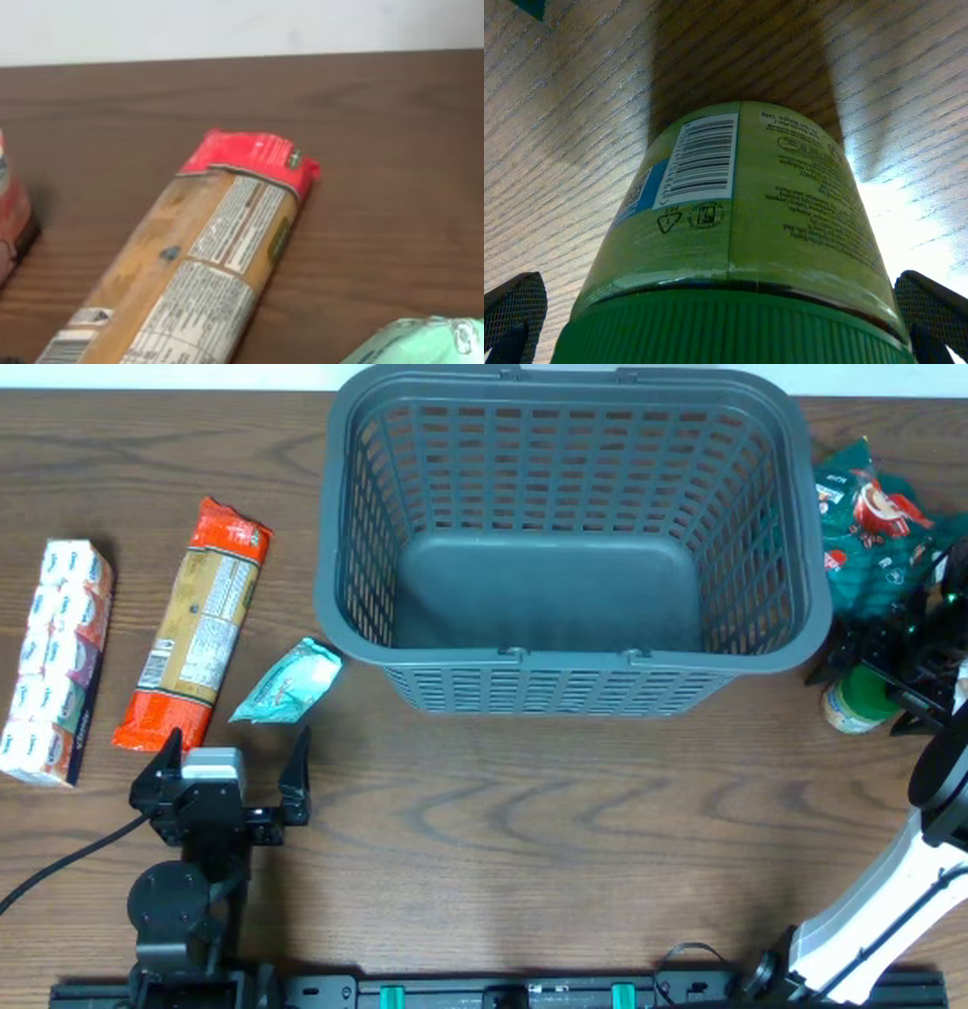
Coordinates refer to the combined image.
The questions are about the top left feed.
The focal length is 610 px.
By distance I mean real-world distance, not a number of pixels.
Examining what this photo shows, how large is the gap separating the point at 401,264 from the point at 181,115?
0.258 m

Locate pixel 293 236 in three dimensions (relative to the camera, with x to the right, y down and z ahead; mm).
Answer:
(33, 34, 383)

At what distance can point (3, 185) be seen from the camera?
377mm

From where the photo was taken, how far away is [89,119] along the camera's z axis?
0.550m

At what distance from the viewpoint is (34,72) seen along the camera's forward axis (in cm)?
65.3

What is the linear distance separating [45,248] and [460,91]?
1.145 ft

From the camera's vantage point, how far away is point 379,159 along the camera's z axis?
17.36 inches

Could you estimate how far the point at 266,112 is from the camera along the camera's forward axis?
52.4 cm

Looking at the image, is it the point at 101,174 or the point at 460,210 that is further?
the point at 101,174

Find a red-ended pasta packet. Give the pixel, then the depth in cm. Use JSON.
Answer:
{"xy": [183, 317], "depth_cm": 29.8}

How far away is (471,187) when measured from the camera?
0.398 metres

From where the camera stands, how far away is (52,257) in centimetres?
40.0

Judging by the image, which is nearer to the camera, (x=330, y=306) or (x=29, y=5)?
(x=330, y=306)

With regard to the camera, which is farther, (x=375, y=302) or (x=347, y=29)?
(x=347, y=29)

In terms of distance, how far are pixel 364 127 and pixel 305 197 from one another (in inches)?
4.01

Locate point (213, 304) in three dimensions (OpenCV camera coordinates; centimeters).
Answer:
(-1.3, 6.0, 30.6)

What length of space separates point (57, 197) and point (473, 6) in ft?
1.326

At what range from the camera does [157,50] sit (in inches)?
25.07
